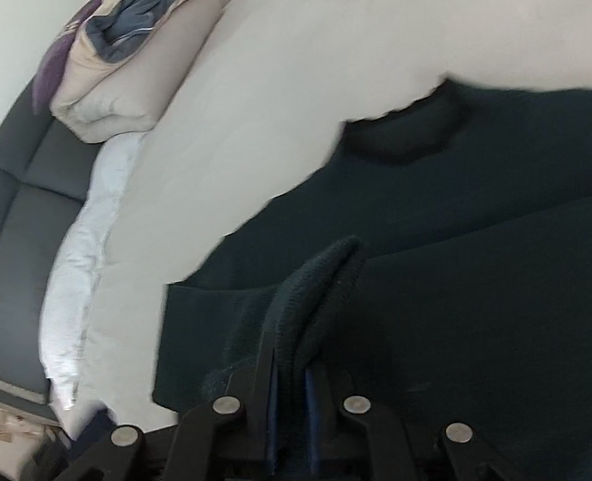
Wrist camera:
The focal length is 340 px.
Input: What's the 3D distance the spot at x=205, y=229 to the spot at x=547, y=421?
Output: Roughly 40.1 centimeters
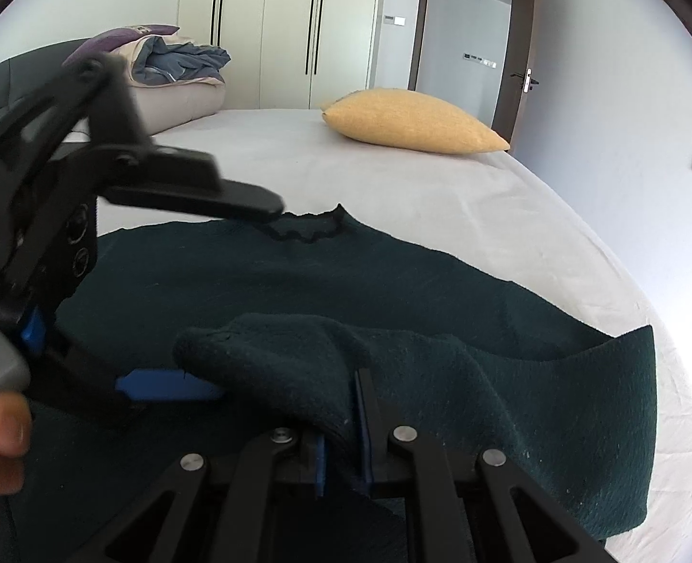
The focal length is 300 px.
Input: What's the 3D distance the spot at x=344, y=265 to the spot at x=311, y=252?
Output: Roughly 3.6 centimeters
